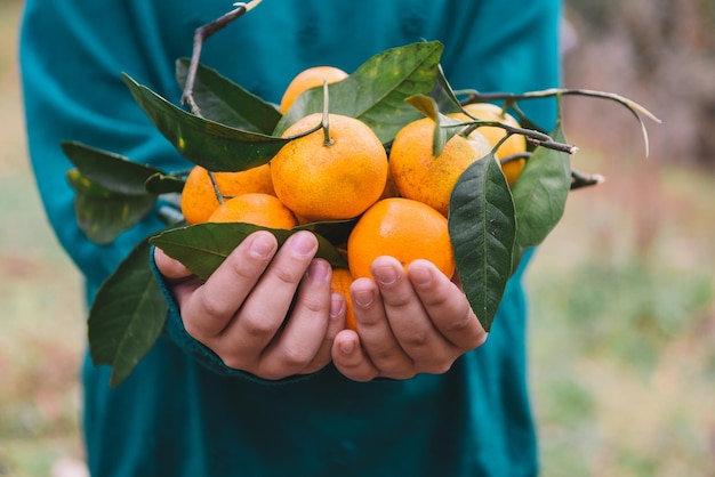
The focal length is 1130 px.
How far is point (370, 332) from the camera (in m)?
0.571
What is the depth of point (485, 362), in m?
0.789
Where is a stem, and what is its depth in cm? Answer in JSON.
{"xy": [565, 93], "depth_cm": 59.6}
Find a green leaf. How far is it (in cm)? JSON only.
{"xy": [223, 243], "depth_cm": 54.9}
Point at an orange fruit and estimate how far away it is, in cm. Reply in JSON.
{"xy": [330, 169], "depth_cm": 53.8}
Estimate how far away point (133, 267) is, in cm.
65.3
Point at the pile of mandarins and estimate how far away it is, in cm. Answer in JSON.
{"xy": [356, 183], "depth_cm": 54.3}
